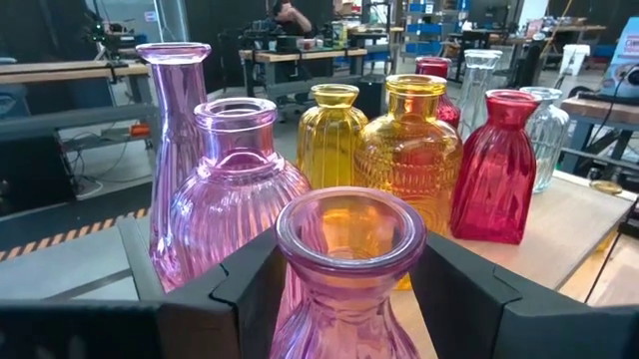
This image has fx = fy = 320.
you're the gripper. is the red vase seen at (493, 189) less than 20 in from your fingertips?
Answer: Yep.
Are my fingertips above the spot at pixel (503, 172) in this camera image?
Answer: Nope.
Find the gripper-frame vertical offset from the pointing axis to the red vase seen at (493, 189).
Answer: Down: 3.2 cm.
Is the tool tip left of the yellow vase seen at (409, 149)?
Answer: Yep.
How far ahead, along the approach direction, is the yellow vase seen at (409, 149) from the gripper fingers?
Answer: ~7.9 cm.
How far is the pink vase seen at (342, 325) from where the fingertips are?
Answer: ~3.4 cm.
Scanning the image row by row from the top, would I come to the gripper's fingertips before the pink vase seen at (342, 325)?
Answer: Yep.
